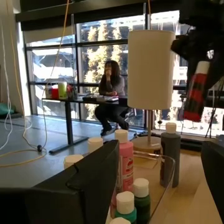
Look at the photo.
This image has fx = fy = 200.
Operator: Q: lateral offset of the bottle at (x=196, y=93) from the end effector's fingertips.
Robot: Best guess: 7.8 cm right.
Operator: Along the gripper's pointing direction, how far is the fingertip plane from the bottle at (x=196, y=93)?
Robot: About 22.2 cm.
